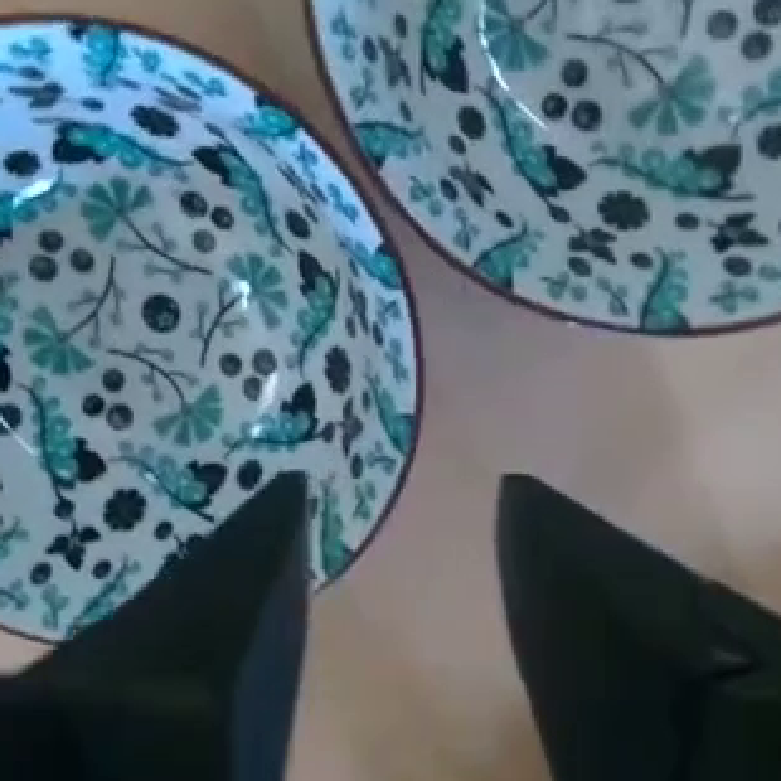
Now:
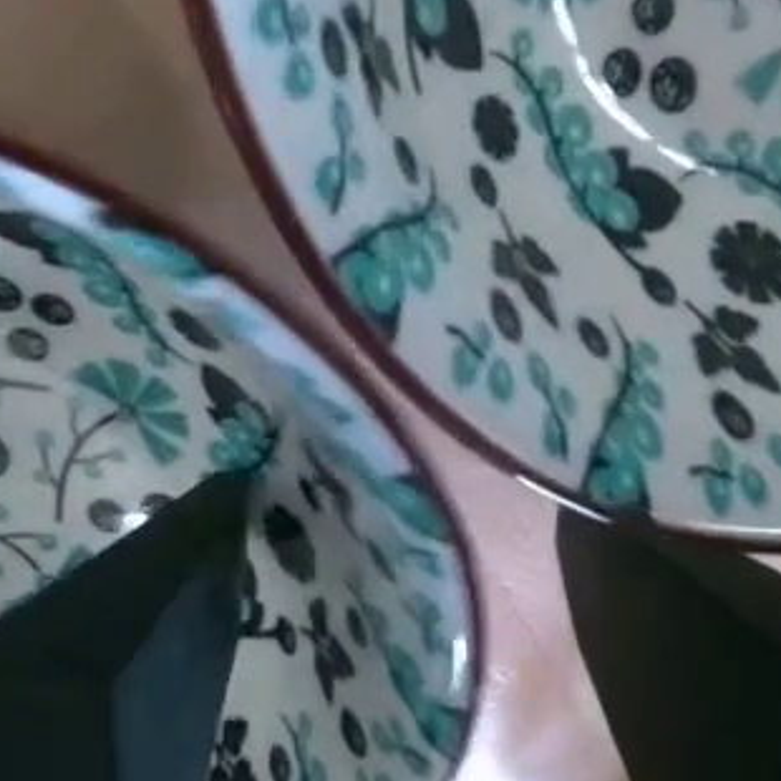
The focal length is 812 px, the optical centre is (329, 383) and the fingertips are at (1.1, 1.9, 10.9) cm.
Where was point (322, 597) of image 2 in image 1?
[351, 396]
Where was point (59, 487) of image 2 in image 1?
[205, 342]
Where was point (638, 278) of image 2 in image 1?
[547, 208]
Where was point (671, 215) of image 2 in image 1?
[578, 183]
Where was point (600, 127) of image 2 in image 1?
[539, 134]
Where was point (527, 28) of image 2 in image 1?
[497, 76]
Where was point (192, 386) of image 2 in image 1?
[293, 270]
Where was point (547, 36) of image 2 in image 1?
[509, 82]
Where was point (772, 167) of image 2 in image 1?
[645, 164]
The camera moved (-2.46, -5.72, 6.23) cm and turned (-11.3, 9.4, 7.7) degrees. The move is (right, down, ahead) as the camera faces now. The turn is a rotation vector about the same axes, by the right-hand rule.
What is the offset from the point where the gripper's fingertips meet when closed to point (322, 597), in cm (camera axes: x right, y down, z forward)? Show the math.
Same point in image 1: (351, 396)
Lens distortion: small
Corrected for the turn = (351, 396) rotated by (11.3, -9.4, -7.7) degrees = (207, 240)
Disparity in y = 240 - 597 = -357 px
Pixels from centre = 240 - 383 = -143 px
Depth = (focal length * move down - pixels from centre * move ahead) / disparity = (812 * (-5.72) - (-143) * 6.23) / (-357) = (-4644.64 - (-890.89)) / (-357) = -3753.75 / (-357) = 10.5 cm
Right of the camera = (x - centre x) * depth / focal length = (322 - 329) * 10.5 / 812 = -0.1 cm
Down from the camera = (y - centre y) * depth / focal length = (597 - 383) * 10.5 / 812 = 2.8 cm
Offset = (right, down, depth) - fingertips = (-0.1, 2.8, 10.5) - (1.1, 1.9, 10.9) = (-1.2, 0.9, -0.4) cm
Would the fingertips close on that exact spot? yes
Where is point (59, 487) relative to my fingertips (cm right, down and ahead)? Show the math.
Same point in image 1: (205, 342)
Lens distortion: small
Corrected for the turn = (205, 342) rotated by (11.3, -9.4, -7.7) degrees = (42, 201)
Disparity in y = 201 - 487 = -286 px
Pixels from centre = 201 - 383 = -182 px
Depth = (focal length * move down - pixels from centre * move ahead) / disparity = (812 * (-5.72) - (-182) * 6.23) / (-286) = (-4644.64 - (-1133.86)) / (-286) = -3510.78 / (-286) = 12.3 cm
Right of the camera = (x - centre x) * depth / focal length = (59 - 329) * 12.3 / 812 = -4.1 cm
Down from the camera = (y - centre y) * depth / focal length = (487 - 383) * 12.3 / 812 = 1.6 cm
Offset = (right, down, depth) - fingertips = (-4.1, 1.6, 12.3) - (1.1, 1.9, 10.9) = (-5.2, -0.3, 1.4) cm
Would the fingertips close on that exact spot? no
